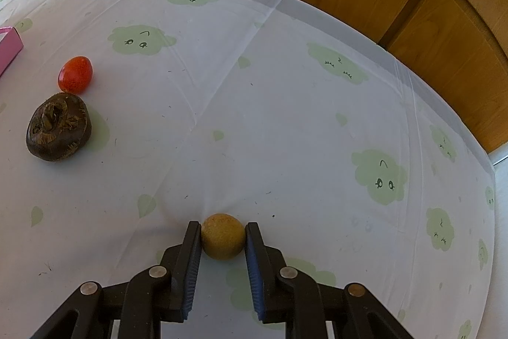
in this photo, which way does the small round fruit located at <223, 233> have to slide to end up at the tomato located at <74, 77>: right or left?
left

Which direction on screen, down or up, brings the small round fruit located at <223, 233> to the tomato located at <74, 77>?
up

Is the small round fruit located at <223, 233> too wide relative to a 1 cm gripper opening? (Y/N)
Y

